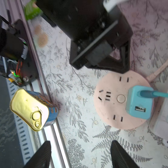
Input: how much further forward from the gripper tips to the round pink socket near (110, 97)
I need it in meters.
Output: 0.100 meters
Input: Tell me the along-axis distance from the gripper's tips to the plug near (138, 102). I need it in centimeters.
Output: 5.0 centimeters
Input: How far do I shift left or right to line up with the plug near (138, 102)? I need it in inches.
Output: right: 3.1 inches
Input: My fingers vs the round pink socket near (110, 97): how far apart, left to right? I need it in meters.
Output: right: 0.057 meters
